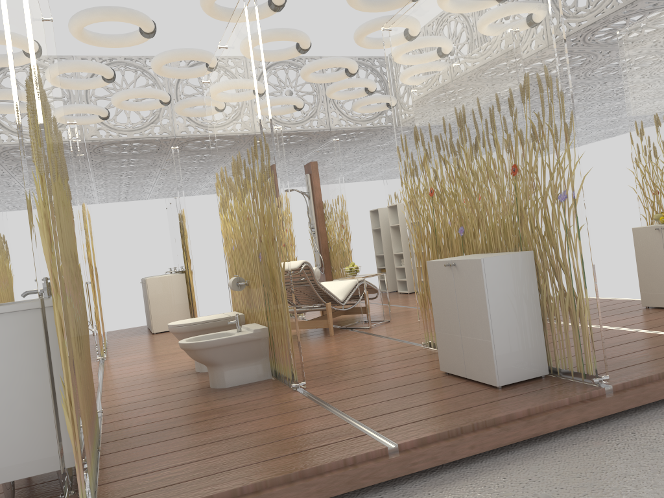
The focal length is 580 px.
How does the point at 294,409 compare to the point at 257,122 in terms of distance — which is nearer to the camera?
the point at 294,409

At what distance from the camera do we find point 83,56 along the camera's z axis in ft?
26.5

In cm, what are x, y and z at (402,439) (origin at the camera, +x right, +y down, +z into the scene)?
(31, 85, 256)

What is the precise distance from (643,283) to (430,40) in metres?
2.95

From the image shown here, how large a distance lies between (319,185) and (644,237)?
5715 millimetres

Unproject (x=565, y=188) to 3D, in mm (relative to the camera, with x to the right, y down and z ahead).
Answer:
(1223, -317, 3008)

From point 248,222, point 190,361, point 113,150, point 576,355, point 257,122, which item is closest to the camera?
point 576,355

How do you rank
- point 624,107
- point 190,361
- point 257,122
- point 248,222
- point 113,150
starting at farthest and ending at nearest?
point 624,107
point 113,150
point 190,361
point 248,222
point 257,122

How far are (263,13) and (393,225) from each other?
16.5 feet

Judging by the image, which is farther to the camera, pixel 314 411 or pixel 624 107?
pixel 624 107

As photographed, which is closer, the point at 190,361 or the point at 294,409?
the point at 294,409

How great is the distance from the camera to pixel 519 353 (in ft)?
10.5

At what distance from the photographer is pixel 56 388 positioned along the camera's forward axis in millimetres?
2050

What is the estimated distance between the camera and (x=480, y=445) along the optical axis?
261 cm

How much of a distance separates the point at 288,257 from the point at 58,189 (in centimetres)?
166

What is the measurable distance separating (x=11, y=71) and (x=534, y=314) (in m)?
2.78

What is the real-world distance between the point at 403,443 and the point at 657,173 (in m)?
4.15

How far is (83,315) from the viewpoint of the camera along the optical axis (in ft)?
9.97

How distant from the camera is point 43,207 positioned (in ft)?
6.99

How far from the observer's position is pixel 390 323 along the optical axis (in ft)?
20.3

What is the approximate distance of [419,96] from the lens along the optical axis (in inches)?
167

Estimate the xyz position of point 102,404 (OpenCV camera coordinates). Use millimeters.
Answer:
(-1623, 1097, 4060)

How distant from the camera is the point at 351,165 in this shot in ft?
44.7
